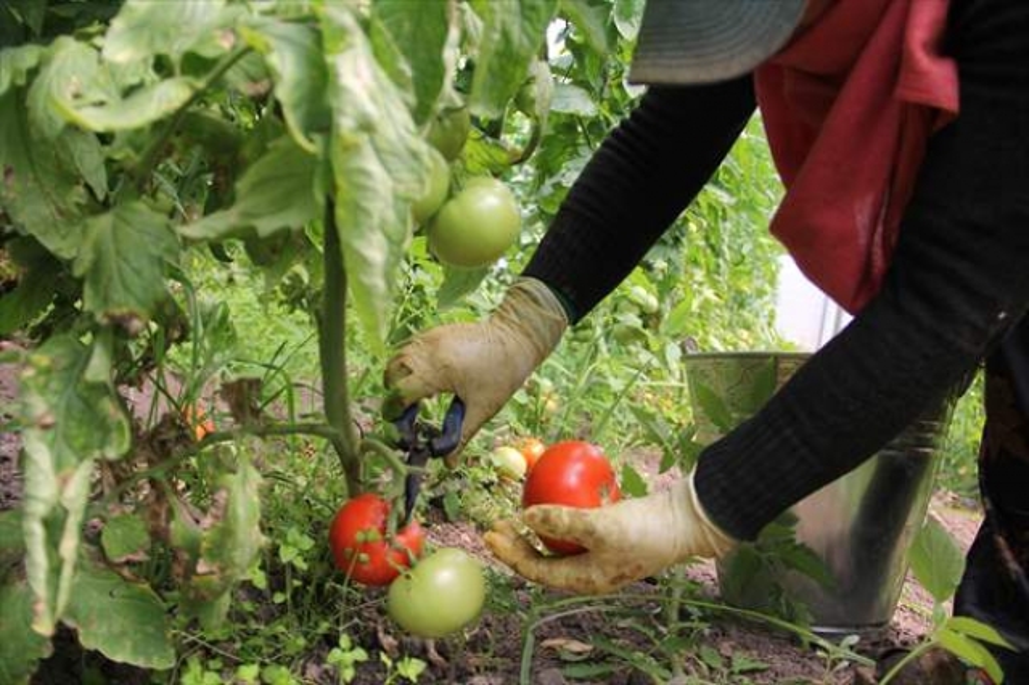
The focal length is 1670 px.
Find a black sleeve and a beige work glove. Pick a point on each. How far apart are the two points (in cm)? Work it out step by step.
Black sleeve: pixel (637, 188), depth ≈ 156.2 cm
Beige work glove: pixel (611, 541), depth ≈ 135.5 cm
Difference in the image plane ≈ 30.6 cm
Depth difference = 156.2 − 135.5 = 20.7 cm
Total distance = √(difference in the image plane² + depth difference²) = √(30.6² + 20.7²) = 36.9 cm
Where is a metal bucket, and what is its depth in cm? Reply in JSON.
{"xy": [828, 523], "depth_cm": 158.6}
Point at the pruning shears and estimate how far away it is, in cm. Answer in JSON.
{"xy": [426, 444], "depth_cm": 140.6}
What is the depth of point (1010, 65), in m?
1.205
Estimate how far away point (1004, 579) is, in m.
1.478
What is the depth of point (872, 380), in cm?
126.3
